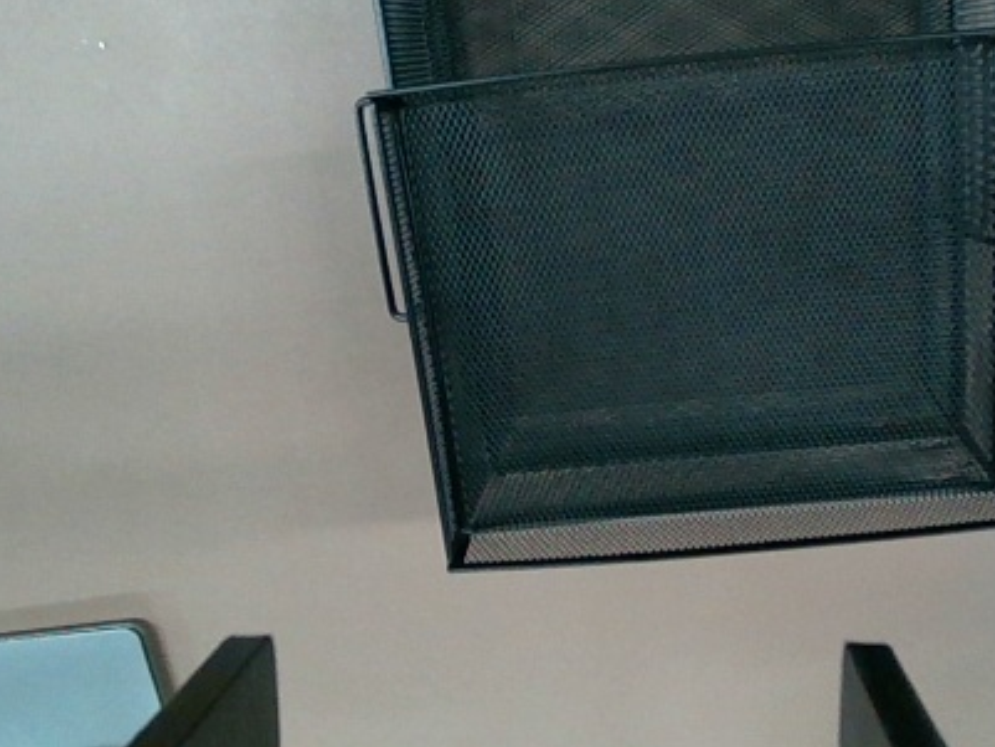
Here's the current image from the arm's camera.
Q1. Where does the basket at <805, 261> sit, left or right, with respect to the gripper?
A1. right

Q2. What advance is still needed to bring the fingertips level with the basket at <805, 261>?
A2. 36.2 centimeters

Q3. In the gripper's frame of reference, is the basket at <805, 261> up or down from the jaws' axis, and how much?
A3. 4.8 centimeters up

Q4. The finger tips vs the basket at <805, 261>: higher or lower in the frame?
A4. lower

